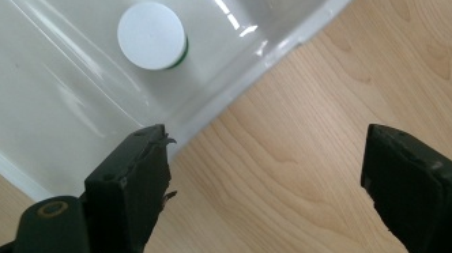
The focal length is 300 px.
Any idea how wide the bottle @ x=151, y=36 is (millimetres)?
Probably around 43 millimetres.

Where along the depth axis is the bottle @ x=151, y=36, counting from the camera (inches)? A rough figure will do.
Close to 7 inches.

